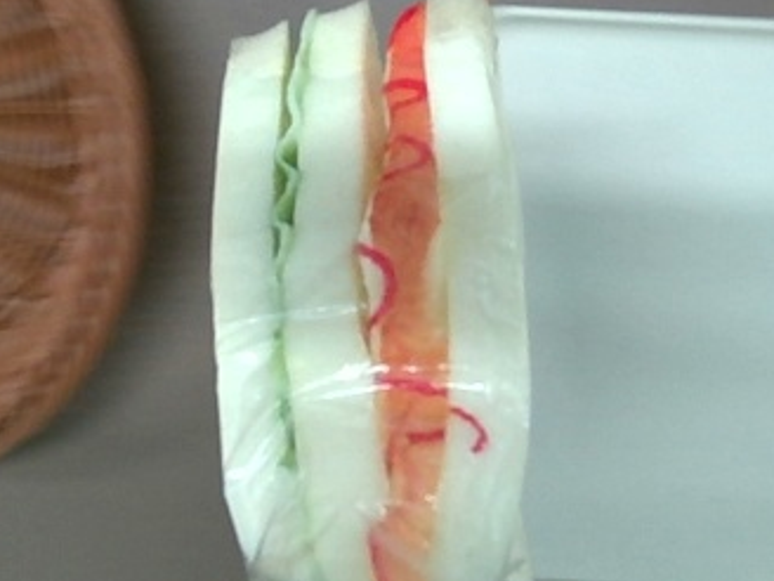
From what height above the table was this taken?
~36.7 centimetres
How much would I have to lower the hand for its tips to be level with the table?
~22.1 centimetres
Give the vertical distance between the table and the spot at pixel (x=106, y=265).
~5.5 centimetres
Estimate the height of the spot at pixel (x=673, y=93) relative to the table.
~0.0 centimetres
